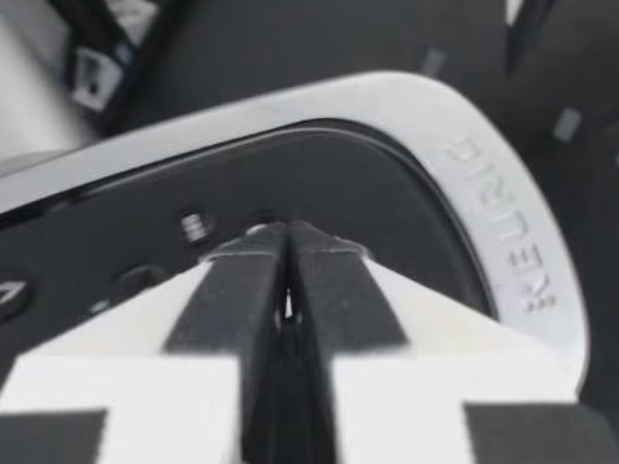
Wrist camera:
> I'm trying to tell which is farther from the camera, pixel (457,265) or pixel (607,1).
Ranking pixel (457,265) and pixel (607,1) by depth, the farther comes out as pixel (607,1).
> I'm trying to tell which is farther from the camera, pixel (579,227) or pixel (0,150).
Ranking pixel (579,227) and pixel (0,150) by depth, the farther comes out as pixel (579,227).
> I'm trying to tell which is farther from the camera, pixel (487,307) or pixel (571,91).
Ranking pixel (487,307) and pixel (571,91) by depth, the farther comes out as pixel (571,91).
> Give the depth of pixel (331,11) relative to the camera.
From the lens, pixel (331,11) is about 0.493 m away.
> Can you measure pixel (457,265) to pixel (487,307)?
In the real scene, pixel (457,265) and pixel (487,307) are separated by 0.012 m, point to point.
